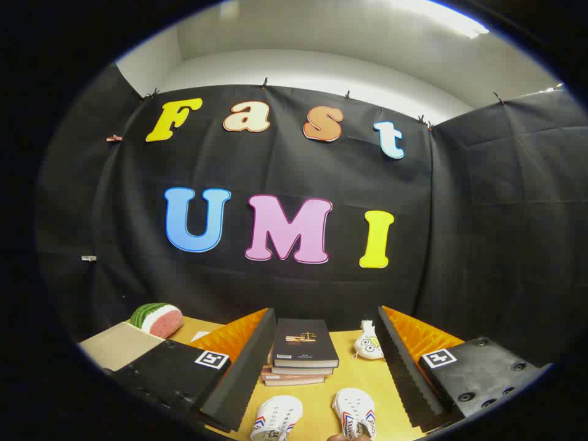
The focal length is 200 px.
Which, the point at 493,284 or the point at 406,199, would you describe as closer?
the point at 493,284

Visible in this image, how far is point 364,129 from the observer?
0.99 m

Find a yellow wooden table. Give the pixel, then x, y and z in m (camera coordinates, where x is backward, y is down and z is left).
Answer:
[348,376], at (-0.397, 0.518, -0.128)

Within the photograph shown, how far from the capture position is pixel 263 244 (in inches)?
35.50

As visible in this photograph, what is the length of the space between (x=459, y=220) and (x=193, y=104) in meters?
1.72

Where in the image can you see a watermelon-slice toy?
(156, 319)

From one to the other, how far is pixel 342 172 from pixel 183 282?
3.294ft

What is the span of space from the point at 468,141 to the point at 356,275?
1096 mm

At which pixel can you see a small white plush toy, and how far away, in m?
(368,343), 0.499 m

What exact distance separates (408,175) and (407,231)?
1.220 ft

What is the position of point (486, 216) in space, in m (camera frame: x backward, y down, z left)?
(-0.629, -0.035, -0.895)

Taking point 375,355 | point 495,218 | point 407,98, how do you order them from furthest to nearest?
point 407,98, point 495,218, point 375,355

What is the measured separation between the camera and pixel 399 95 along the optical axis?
1.16m

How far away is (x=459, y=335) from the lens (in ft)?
1.88

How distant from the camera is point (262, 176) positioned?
3.029 ft

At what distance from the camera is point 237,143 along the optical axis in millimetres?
930

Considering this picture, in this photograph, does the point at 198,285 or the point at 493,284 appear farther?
the point at 198,285

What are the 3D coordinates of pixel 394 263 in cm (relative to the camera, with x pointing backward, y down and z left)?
(-92.3, 25.7, -50.9)

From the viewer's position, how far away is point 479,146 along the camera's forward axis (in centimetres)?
67.1

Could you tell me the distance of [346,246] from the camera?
3.006 feet
